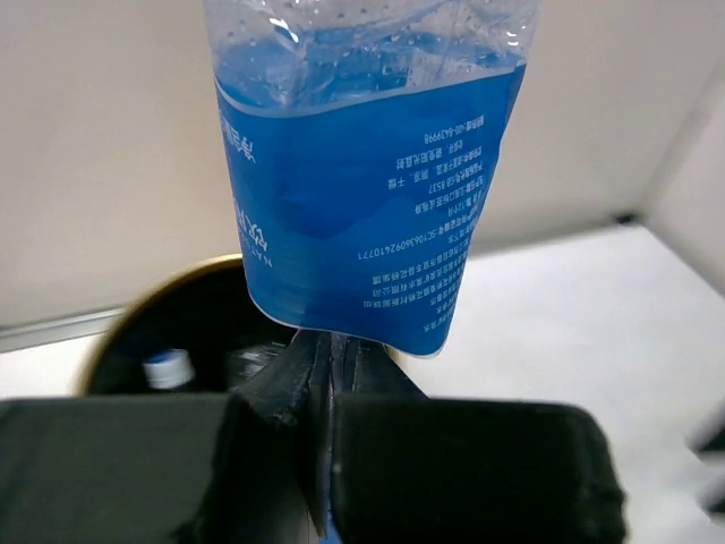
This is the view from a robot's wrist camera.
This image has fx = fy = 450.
i need the depth for the spot at [56, 439]
Reply in plain English.
The camera is 3.2 cm from the spot at [56, 439].
Judging from the image, how far is the spot at [624, 68] from the spot at [659, 30]? Reply in plain English.
About 5.8 cm apart.
What's the distance to the spot at [666, 503] from the camera position? Reply in plain English.
Close to 48.9 cm.
how far away is the spot at [659, 30] from the camera in this shot
Reply in plain English.
I'd say 60.5 cm.
